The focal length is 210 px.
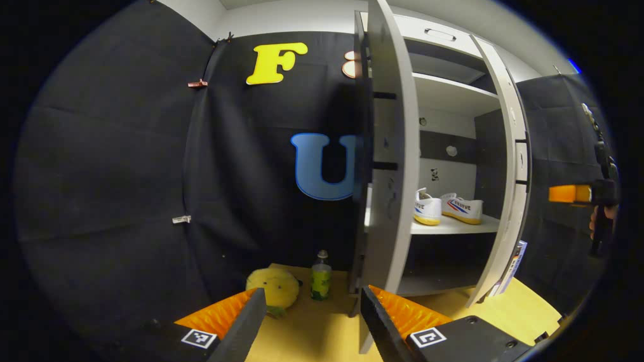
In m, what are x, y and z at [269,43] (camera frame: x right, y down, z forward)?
(-0.256, -0.825, 0.802)

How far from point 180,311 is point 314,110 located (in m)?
1.20

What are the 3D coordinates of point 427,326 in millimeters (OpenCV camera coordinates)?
(58, 86, 70)

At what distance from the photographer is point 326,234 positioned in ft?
2.64

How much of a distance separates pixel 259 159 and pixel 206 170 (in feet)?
0.84

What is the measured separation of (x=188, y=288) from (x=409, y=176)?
1031mm

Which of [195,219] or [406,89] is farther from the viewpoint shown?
[195,219]

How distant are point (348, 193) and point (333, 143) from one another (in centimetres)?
22.8

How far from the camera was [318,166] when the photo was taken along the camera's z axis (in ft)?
2.61

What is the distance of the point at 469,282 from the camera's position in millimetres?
404

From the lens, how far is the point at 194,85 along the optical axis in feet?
2.31

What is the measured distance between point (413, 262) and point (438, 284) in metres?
0.15

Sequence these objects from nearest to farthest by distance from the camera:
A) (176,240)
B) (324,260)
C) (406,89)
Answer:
(406,89) < (324,260) < (176,240)

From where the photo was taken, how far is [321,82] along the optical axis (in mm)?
794

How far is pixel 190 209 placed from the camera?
76.9 cm

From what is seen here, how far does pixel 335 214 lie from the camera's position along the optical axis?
31.34 inches

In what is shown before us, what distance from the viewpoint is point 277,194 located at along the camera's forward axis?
2.678 feet

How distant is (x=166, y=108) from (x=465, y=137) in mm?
1208

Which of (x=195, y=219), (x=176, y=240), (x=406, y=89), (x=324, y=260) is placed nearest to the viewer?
(x=406, y=89)

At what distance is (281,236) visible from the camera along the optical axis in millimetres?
825

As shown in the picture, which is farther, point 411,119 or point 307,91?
point 307,91

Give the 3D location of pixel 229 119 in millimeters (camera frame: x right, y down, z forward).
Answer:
(-405, -320, 800)
